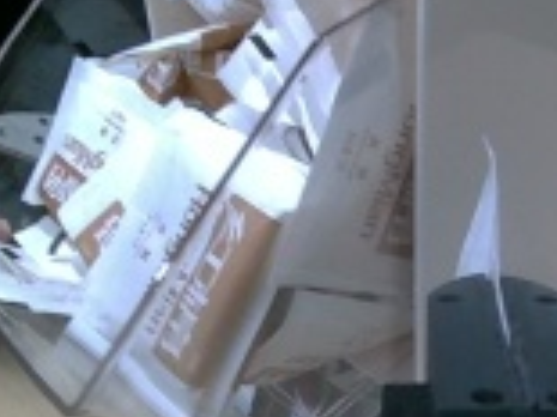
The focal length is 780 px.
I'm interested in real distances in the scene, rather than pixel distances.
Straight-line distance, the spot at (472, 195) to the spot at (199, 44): 93 millimeters.
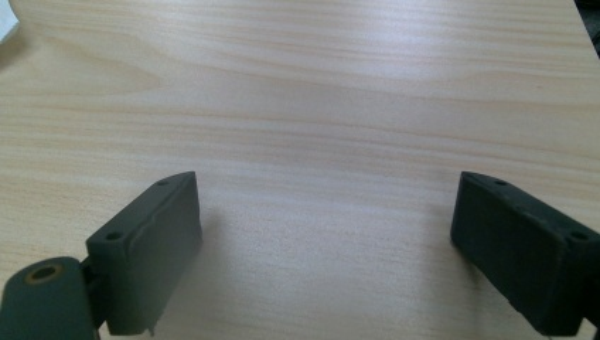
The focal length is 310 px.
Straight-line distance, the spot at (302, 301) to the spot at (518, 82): 132 millimeters.
